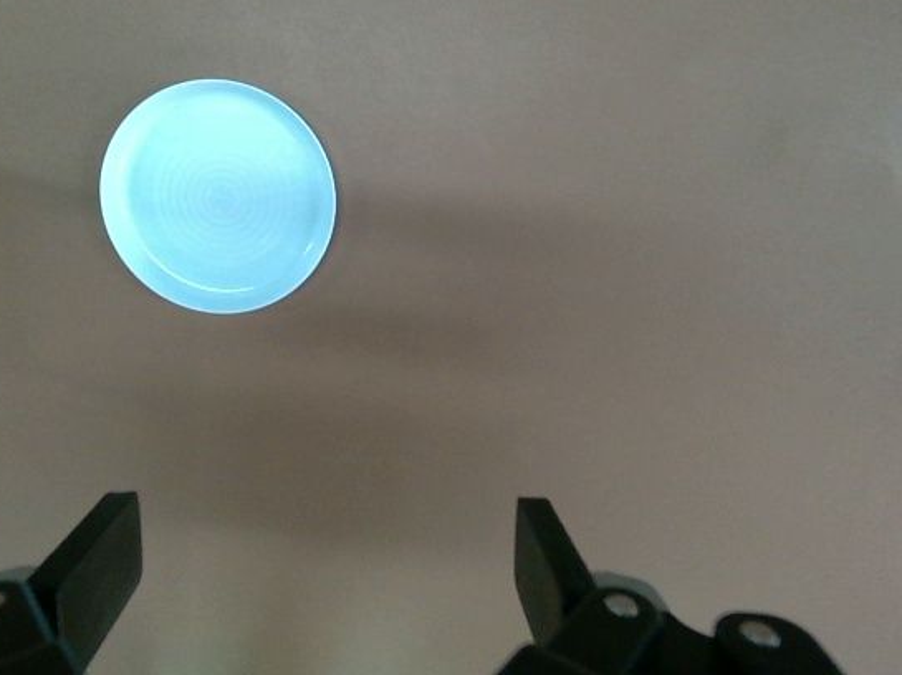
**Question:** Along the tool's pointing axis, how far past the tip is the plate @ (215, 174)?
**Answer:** 363 mm

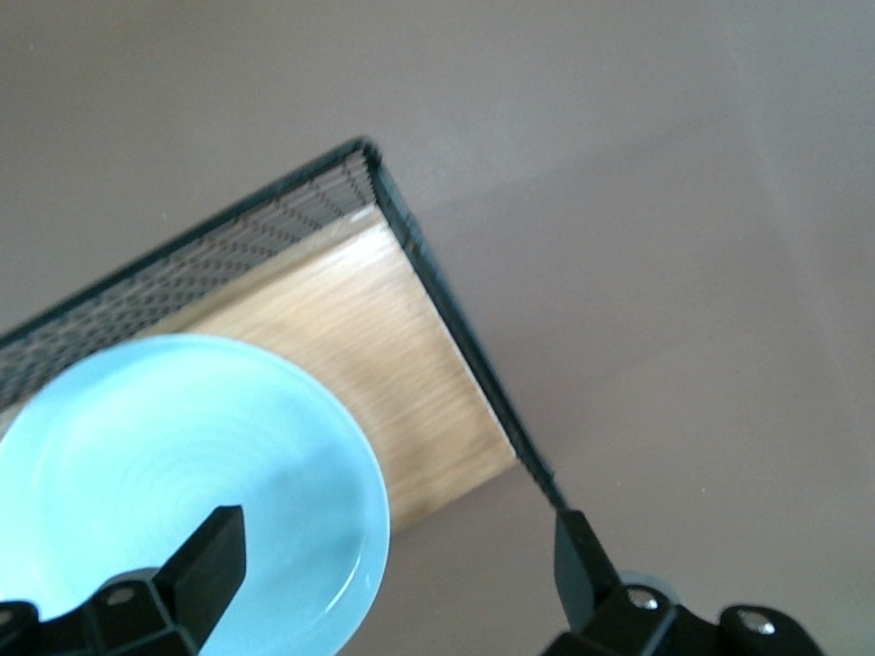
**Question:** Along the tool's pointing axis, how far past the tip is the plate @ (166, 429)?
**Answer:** 93 mm

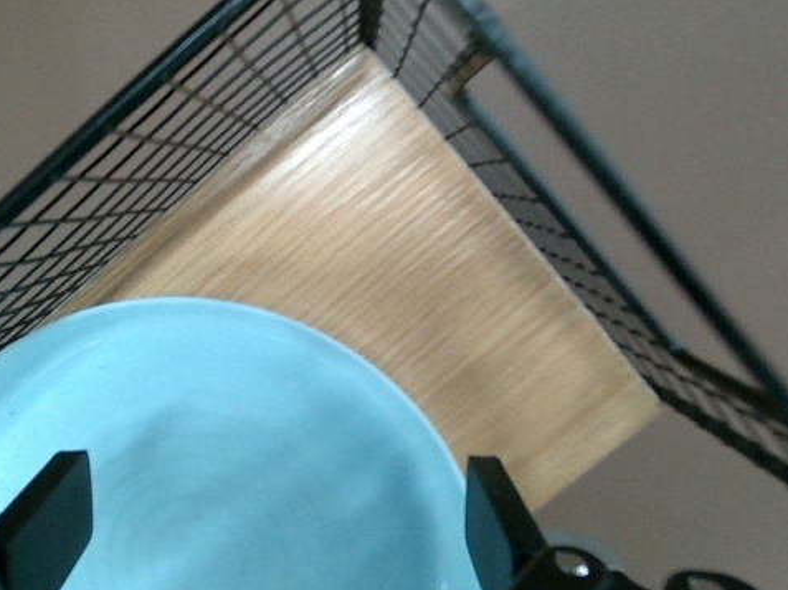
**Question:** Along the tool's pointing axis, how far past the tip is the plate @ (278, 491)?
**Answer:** 39 mm

